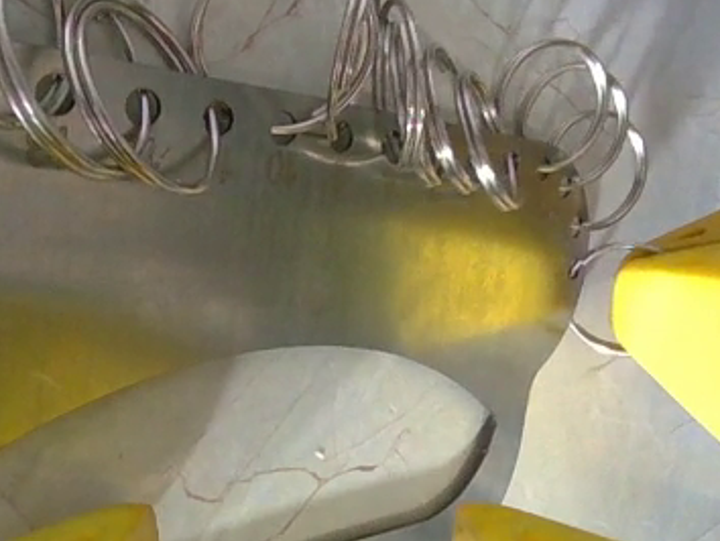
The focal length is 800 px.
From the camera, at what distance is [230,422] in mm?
105

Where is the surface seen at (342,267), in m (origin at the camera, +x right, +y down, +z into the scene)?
(-0.003, 0.000, 0.112)

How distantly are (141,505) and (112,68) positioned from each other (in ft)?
0.16

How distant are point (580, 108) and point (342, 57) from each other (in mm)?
67

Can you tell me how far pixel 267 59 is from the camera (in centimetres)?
10.0

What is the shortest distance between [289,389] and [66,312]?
38 mm

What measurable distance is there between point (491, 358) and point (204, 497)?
0.06 metres

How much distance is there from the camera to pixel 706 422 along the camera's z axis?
5.47 inches

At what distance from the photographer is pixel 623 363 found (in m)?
0.19

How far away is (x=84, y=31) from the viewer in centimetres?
8.0

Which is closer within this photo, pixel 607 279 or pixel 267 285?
pixel 267 285

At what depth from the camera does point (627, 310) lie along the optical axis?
152 mm

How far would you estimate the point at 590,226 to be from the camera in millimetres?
160

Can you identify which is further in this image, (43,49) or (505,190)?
(505,190)

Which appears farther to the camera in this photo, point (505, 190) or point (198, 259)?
point (505, 190)

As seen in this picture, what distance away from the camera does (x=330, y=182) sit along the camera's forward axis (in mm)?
107

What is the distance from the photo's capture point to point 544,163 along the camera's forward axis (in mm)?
145

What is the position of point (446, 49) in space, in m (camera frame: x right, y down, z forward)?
(0.013, -0.035, 0.126)

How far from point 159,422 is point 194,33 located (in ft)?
0.15

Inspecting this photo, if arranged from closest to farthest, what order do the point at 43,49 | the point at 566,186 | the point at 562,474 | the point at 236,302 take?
the point at 43,49 → the point at 236,302 → the point at 566,186 → the point at 562,474

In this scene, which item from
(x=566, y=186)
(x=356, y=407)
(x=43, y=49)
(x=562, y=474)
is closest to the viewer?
(x=43, y=49)

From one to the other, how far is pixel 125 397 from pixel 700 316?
0.10 m

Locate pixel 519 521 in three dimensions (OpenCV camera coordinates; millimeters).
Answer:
(17, 26, 86)
